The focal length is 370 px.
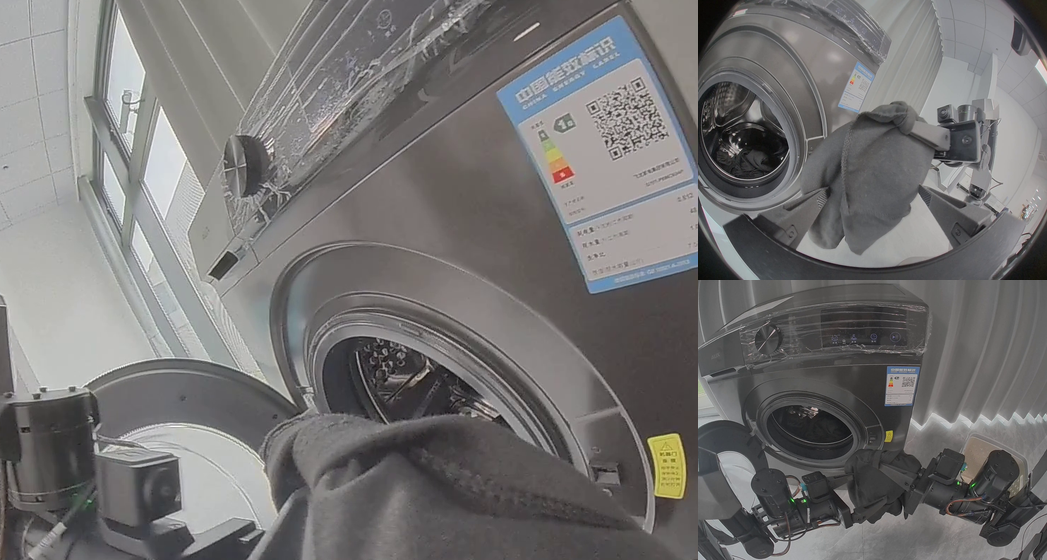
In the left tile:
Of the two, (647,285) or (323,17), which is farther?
(323,17)

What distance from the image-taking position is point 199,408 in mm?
445

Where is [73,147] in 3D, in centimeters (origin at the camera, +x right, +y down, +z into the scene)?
(-252.3, -125.6, 278.1)

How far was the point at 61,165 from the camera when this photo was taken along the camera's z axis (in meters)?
2.86

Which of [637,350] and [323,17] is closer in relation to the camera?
[637,350]

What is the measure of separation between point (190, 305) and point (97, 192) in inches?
75.06

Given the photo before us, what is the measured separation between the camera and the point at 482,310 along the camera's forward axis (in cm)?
22.8

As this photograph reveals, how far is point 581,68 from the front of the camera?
0.13 metres

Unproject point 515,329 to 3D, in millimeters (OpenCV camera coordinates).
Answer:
(103, 30, 215)

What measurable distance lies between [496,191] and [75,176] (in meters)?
4.23

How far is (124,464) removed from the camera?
0.417 ft

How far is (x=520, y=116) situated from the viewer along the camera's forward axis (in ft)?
0.51

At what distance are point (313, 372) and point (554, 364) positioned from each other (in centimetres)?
29.6

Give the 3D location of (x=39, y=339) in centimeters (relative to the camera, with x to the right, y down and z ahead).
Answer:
(-286.6, 52.5, 271.6)

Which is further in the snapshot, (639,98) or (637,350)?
(637,350)

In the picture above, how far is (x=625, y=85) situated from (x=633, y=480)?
23.1 cm

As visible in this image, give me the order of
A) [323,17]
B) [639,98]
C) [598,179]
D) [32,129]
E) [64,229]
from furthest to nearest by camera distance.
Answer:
[64,229] > [32,129] > [323,17] > [598,179] > [639,98]

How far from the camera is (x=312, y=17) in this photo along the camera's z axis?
215 mm

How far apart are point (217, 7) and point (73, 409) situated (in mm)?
1085

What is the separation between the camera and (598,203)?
14.8cm

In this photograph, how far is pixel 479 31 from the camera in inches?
5.81

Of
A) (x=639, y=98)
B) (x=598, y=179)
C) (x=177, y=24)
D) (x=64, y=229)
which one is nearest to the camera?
(x=639, y=98)

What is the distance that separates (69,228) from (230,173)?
4001 millimetres
